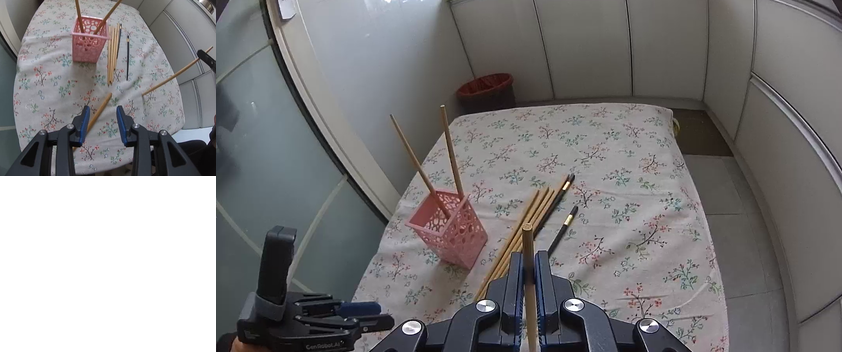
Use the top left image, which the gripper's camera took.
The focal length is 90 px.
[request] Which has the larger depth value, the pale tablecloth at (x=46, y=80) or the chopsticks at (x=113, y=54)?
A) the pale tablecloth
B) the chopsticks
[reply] B
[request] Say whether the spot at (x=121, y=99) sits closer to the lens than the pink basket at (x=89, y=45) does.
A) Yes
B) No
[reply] B
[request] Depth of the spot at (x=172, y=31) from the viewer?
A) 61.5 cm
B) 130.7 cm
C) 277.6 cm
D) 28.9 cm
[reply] A
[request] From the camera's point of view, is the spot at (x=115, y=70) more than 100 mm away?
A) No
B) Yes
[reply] B
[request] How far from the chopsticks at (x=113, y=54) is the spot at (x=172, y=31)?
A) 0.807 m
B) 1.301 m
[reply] A
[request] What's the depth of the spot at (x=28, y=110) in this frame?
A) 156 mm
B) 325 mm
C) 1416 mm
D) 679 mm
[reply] A
